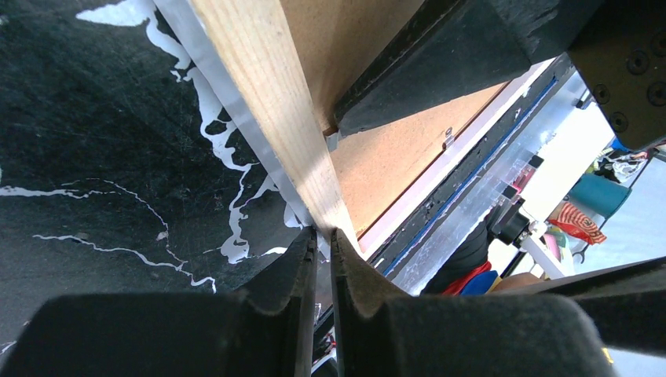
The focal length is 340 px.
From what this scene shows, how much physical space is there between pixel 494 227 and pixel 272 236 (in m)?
1.04

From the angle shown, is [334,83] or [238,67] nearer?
[238,67]

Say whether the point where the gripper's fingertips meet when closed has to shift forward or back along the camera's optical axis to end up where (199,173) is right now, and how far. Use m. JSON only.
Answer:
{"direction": "back", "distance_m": 0.050}

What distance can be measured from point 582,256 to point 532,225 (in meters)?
1.70

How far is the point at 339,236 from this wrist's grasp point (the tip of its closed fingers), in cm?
2.1

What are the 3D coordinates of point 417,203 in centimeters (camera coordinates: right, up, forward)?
(5.8, -0.8, 21.9)

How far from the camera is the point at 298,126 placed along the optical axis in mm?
89

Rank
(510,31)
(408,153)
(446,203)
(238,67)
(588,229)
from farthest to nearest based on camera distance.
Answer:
1. (588,229)
2. (446,203)
3. (408,153)
4. (510,31)
5. (238,67)

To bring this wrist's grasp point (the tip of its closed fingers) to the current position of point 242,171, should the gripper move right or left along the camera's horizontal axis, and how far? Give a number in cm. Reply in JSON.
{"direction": "left", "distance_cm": 2.6}

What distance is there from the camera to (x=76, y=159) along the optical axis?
0.07 m

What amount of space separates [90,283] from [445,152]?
196mm

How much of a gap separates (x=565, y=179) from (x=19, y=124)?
2453mm

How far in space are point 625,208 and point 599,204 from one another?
0.674 ft

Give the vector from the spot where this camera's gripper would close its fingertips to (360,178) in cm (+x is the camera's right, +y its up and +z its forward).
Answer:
(1.8, 2.4, 0.7)

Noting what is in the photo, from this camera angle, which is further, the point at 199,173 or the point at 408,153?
the point at 408,153

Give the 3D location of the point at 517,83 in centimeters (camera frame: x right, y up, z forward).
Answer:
(13.5, 7.7, 23.8)

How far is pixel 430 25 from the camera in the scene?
3.17 inches

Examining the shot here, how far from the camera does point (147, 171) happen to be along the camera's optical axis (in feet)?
0.28

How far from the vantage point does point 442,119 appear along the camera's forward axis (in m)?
0.19

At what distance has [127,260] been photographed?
0.326 ft

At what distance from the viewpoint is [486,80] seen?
107 mm

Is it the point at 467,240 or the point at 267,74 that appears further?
the point at 467,240

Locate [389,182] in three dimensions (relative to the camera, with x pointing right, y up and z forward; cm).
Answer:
(3.4, 0.5, 18.4)

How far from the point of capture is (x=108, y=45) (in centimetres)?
6.4

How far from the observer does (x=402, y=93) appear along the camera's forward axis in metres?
0.10

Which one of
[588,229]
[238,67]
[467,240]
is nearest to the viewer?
[238,67]

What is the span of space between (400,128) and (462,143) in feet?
0.28
